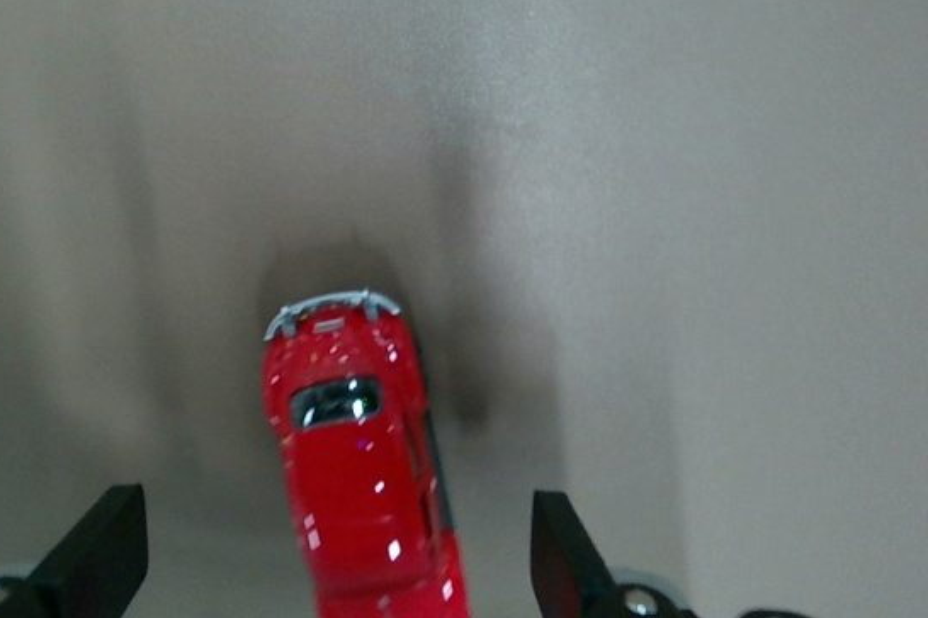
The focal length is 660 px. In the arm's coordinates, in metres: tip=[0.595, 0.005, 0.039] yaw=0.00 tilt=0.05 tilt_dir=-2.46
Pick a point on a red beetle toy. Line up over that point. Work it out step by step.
Red beetle toy: pixel (361, 496)
Where the gripper would land: (345, 506)
Gap right in the image ≈ 0.004 m
Gap up in the image ≈ 0.003 m
Image right, in the arm's axes = (cos(yaw), sin(yaw)) = (cos(0.00), sin(0.00)) = (1.000, 0.000)
Image up, in the arm's axes = (-sin(yaw), cos(yaw)) = (0.000, 1.000)
Move = gap right × image right + gap up × image up = 0.004 × (1.000, 0.000) + 0.003 × (0.000, 1.000) = (0.004, 0.003) m
Goal = tip + move = (0.595, 0.005) + (0.004, 0.003) = (0.599, 0.008) m
Length of the move = √(0.004² + 0.003²) = 0.005 m
Lined up already (within 0.02 m)? 0.005 < 0.02, so yes
